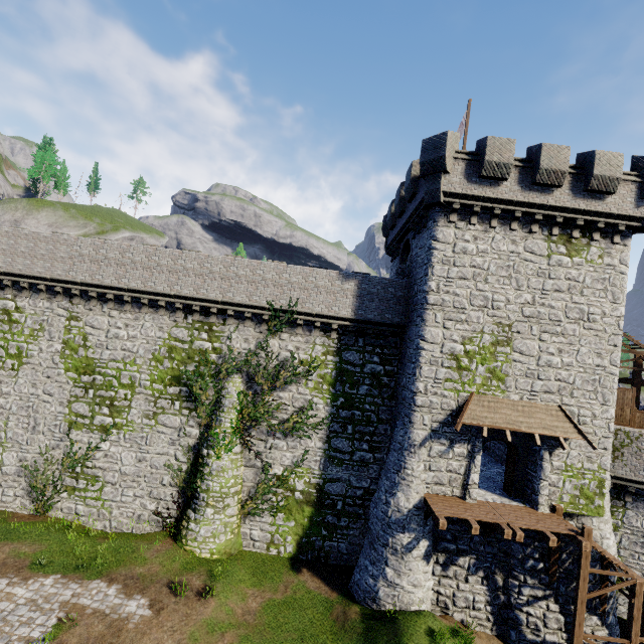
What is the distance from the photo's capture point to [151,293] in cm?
1827

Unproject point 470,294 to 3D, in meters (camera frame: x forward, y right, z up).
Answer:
(15.71, 7.24, 1.35)

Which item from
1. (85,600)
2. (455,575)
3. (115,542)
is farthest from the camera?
(115,542)

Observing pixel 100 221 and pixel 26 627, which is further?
pixel 100 221

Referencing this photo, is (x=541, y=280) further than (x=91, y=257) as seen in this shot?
No

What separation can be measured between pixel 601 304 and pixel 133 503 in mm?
26851

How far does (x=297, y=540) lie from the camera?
1814cm

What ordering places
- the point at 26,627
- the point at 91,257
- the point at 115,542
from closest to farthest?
the point at 26,627
the point at 115,542
the point at 91,257

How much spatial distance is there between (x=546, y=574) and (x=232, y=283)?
69.3ft

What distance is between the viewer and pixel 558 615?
47.6 feet

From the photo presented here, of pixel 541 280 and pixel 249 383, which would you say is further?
pixel 249 383

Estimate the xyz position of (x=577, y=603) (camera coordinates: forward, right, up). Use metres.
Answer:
(13.23, 10.48, -11.56)

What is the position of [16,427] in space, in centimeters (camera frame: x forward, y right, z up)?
(1844, -1749, -602)

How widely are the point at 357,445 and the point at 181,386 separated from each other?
10.6 metres

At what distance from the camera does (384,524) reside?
15.3 m

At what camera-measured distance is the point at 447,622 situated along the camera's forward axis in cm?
1406

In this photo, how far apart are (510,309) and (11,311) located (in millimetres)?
27402

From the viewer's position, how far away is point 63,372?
60.9 ft

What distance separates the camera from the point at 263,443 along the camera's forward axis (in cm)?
1838

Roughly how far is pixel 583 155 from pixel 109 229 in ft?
212

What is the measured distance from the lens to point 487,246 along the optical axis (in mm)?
15812

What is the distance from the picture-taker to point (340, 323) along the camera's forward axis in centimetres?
1822

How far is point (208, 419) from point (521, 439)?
16598 mm
